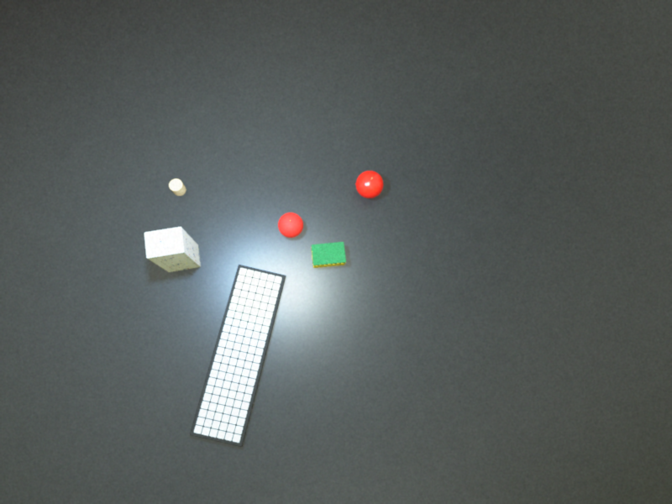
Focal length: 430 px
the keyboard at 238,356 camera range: 109 centimetres
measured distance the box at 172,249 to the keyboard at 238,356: 32 centimetres
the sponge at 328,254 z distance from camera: 115 centimetres
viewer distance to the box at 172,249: 99 centimetres
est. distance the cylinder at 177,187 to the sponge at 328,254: 45 centimetres
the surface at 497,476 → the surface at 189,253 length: 94 centimetres
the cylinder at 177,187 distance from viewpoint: 116 centimetres
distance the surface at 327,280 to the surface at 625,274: 85 centimetres
